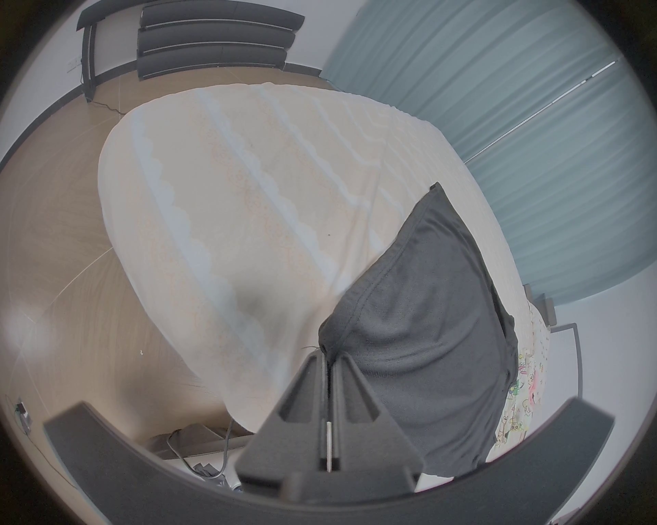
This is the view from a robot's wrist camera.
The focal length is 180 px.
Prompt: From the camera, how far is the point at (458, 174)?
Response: I'd say 579 mm.

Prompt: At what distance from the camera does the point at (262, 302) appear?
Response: It's roughly 109 mm from the lens.

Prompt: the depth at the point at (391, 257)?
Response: Approximately 174 mm.

